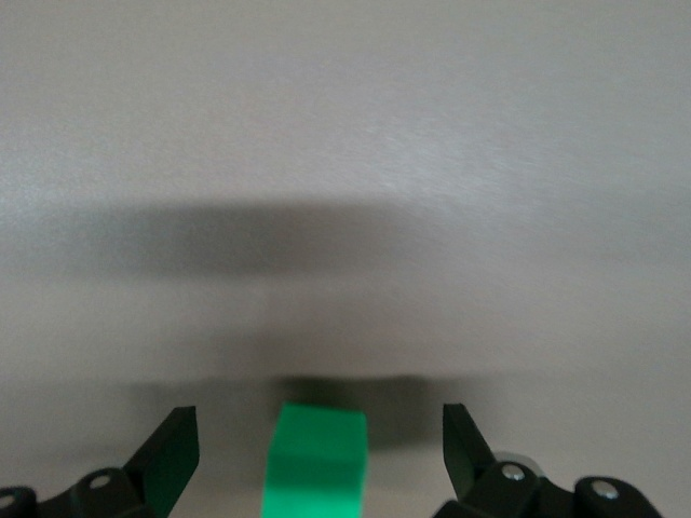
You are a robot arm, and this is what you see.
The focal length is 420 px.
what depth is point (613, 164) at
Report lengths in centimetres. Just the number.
16.1

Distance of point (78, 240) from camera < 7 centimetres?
No

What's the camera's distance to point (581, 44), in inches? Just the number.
6.1

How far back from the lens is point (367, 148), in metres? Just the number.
0.161

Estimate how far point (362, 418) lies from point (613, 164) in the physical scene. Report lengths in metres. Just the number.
0.141

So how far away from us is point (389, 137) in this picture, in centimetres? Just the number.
16.0

